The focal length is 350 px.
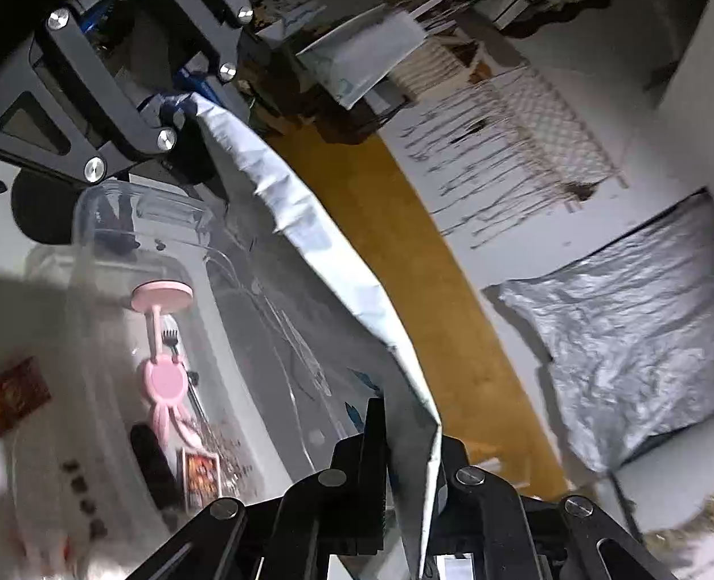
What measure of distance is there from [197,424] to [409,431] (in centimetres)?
44.5

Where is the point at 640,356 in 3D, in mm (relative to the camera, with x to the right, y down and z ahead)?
(817, 178, 762)

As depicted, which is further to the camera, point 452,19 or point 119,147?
point 452,19

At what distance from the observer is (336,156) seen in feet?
3.947

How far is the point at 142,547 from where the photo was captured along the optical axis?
0.261 metres

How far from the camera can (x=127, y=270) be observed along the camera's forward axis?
0.466 metres

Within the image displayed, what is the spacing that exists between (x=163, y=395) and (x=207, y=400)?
66mm

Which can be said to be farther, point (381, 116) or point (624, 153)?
point (381, 116)

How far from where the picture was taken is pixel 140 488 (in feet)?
1.006

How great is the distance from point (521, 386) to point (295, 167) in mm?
1093

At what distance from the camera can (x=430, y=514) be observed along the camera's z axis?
0.063 meters

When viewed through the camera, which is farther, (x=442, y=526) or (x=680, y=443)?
(x=680, y=443)

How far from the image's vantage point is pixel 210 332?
490mm

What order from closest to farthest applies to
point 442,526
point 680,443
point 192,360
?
point 442,526, point 192,360, point 680,443

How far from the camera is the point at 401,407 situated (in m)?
0.087

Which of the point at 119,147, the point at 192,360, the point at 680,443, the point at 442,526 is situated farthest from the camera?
the point at 680,443

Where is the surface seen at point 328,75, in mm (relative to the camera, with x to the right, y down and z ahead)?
(-112, -707, 1005)

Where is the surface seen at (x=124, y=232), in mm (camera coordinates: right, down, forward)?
(-389, -102, 488)

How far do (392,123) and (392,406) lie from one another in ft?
3.946

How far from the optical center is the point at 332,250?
0.090 metres

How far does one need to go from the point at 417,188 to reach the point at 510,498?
1.089 meters

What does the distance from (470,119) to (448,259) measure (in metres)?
0.478

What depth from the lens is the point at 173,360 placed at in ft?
1.414
